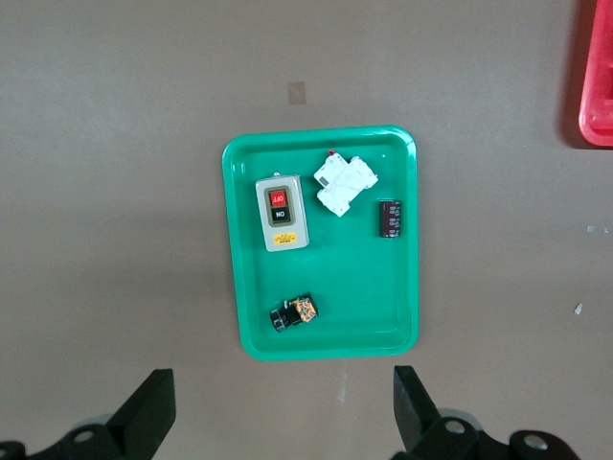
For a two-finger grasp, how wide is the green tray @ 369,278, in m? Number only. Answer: 0.262
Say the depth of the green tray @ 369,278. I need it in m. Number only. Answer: 0.555
